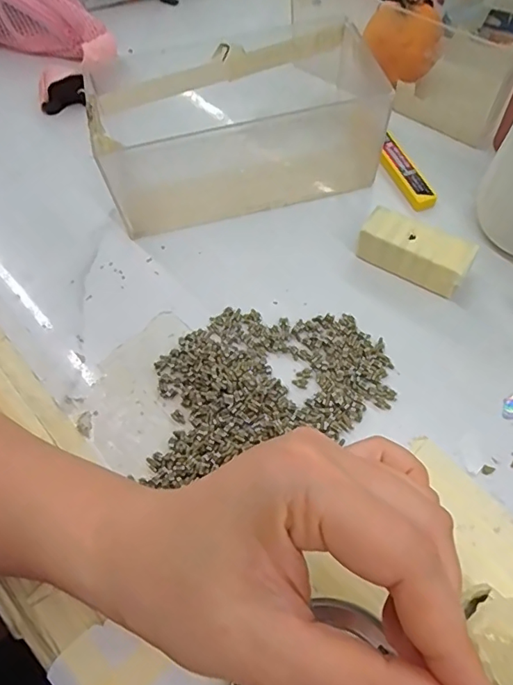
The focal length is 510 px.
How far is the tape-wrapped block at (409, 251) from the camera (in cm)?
31.0
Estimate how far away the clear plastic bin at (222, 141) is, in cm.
35.0
